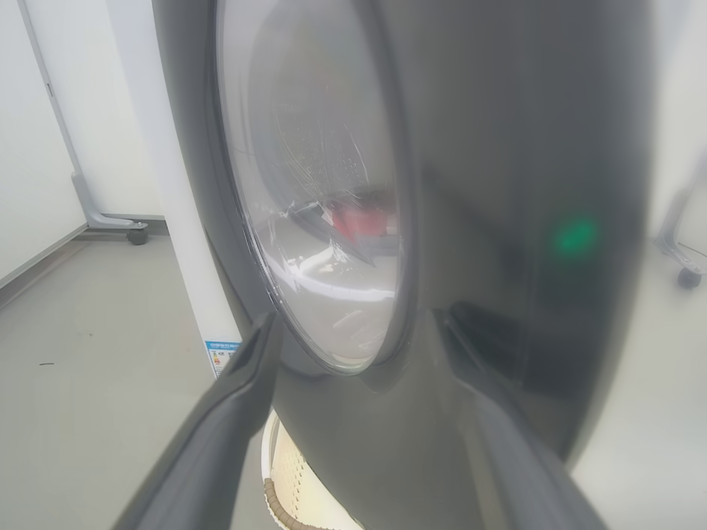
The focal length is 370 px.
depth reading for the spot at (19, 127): 0.80 metres
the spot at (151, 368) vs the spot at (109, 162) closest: the spot at (151, 368)
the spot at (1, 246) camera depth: 0.78 metres
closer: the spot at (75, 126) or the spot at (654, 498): the spot at (654, 498)
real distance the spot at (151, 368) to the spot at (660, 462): 0.87 metres
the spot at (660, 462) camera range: 0.57 metres
